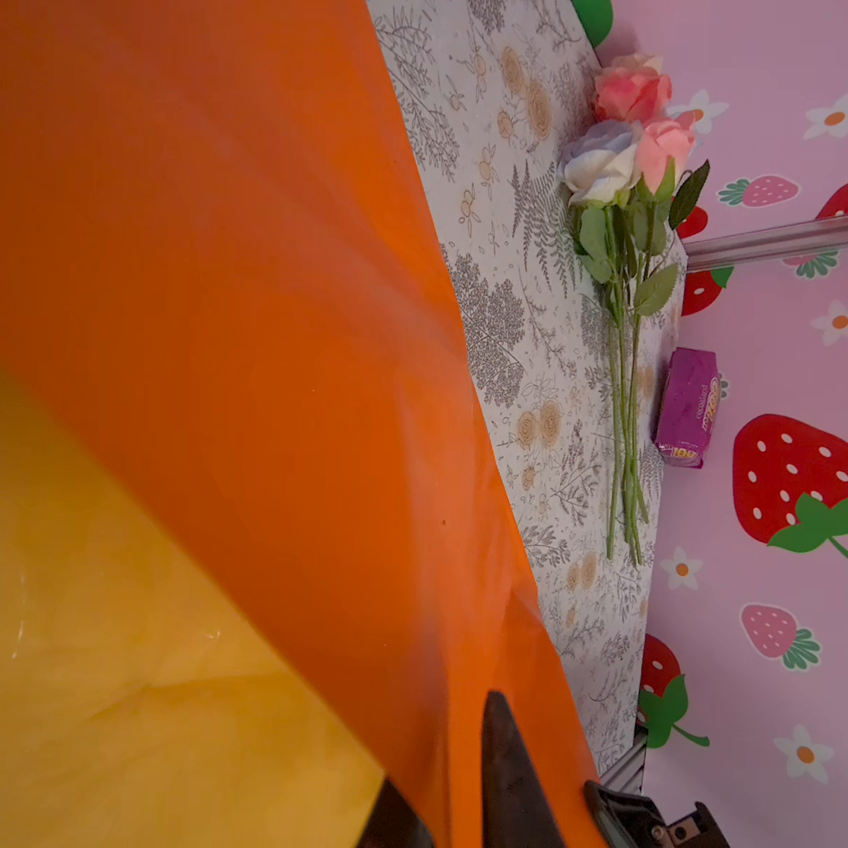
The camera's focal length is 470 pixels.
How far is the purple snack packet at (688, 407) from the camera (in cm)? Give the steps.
Actual size ≈ 7.1 cm
Edges: (661, 402), (715, 413)
Apparent size = √((715 - 661)² + (413 - 402)²) = 55 px
Distance from the camera = focal length × actual size / apparent size = 470 × 7.1 / 55 = 60.7 cm
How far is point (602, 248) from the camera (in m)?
0.429
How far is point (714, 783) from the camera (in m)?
0.664
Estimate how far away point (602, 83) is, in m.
0.411
